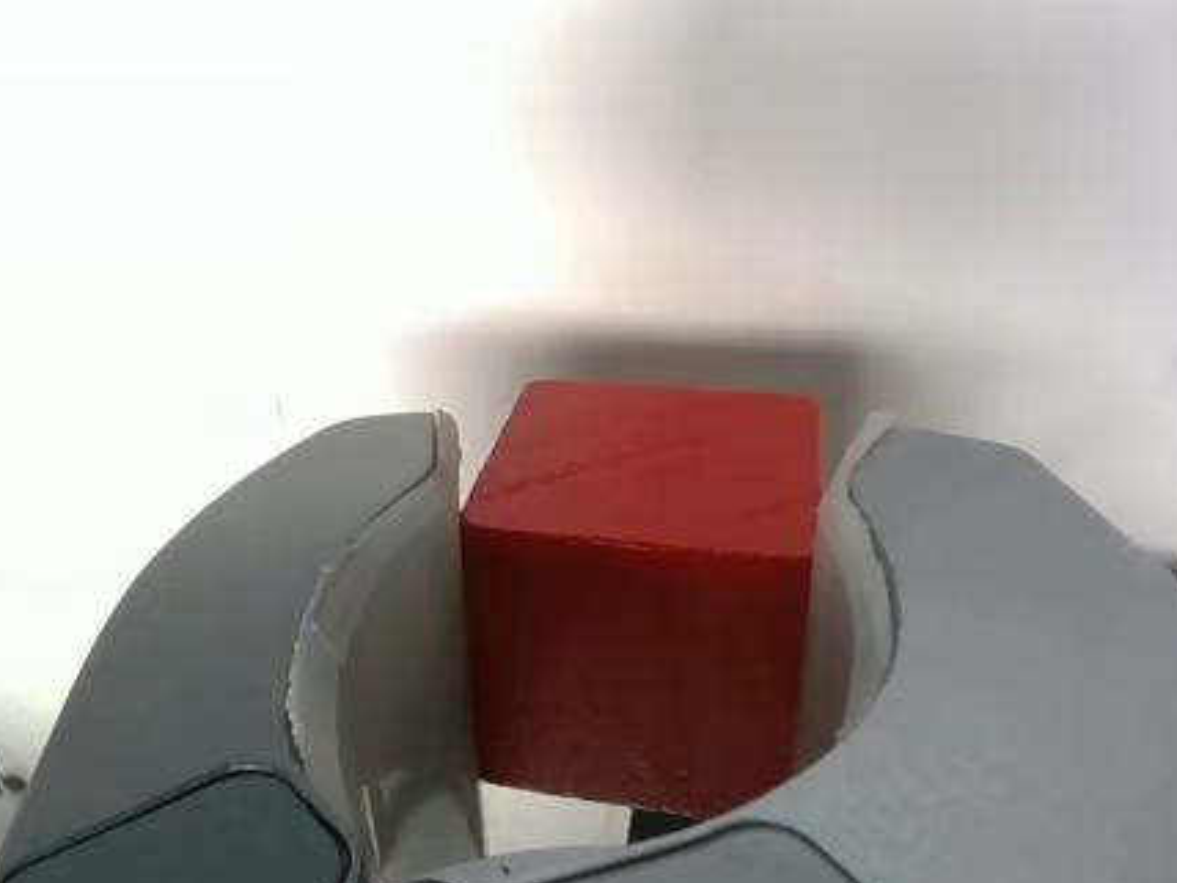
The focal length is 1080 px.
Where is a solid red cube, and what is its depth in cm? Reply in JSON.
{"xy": [636, 518], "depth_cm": 11.7}
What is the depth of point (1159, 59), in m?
0.156
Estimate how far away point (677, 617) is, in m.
0.115
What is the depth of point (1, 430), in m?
0.226
